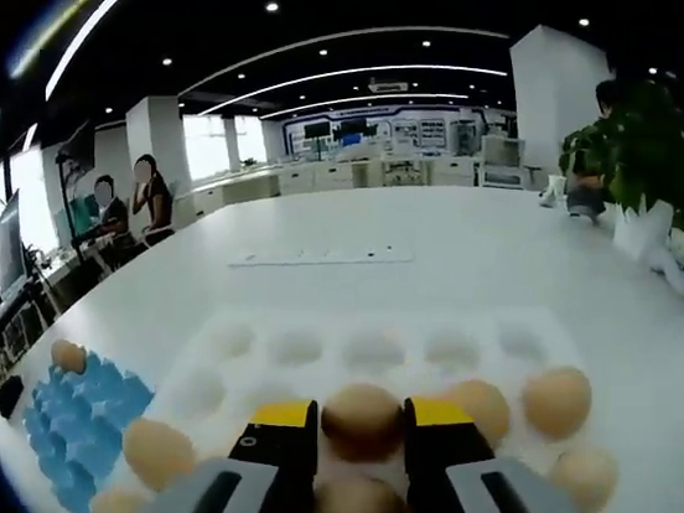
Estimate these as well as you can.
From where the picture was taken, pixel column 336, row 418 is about 0.3 ft away.
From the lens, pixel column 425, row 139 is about 19.3 ft away.
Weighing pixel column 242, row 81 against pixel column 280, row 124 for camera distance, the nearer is pixel column 242, row 81.
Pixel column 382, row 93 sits 17.7 ft from the camera.
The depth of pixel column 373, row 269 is 1.1 ft.
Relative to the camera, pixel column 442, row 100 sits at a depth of 17.5 ft.
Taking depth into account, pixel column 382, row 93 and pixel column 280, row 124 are 8.8 ft apart.
